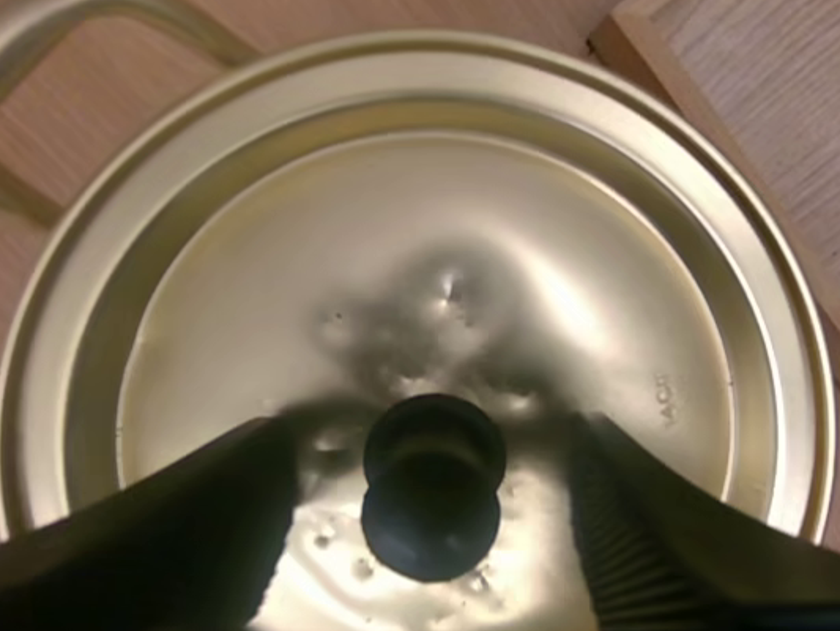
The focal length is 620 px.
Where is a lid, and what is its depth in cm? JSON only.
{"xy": [388, 218], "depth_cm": 12.5}
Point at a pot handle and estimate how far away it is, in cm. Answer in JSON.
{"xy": [27, 22], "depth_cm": 9.4}
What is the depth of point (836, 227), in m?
0.20
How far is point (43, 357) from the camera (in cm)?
11.7
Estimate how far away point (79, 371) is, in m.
0.12
